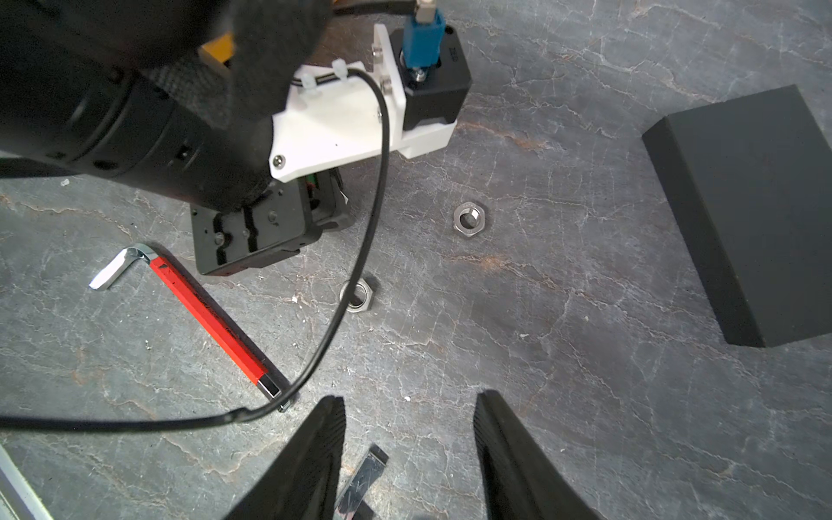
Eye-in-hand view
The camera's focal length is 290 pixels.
In 3D, how far are the fingertips from the red-sleeved hex key at pixel (207, 315)? (Unit: inches) Round it. 8 inches
In 3D, how far are the fingertips from the black flat box at pixel (747, 211)? (Unit: inches) Round it. 11 inches
